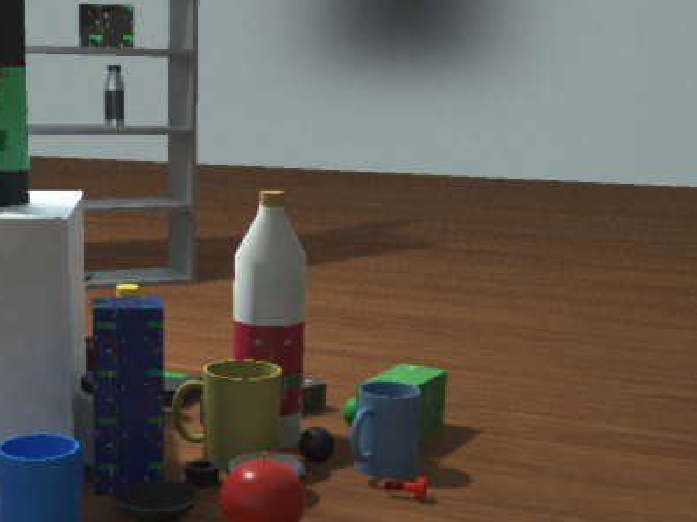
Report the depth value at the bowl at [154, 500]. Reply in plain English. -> About 3.7 feet.
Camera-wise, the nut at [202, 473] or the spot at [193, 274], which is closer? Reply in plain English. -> The nut at [202, 473] is closer to the camera.
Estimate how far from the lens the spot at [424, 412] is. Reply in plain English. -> The camera is 4.6 feet from the spot at [424, 412].
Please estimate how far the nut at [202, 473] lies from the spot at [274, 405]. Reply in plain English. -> approx 0.4 feet
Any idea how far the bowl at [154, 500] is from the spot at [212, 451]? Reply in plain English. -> Estimated: 0.4 feet.
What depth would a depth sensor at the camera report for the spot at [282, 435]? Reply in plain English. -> Somewhere near 4.4 feet.
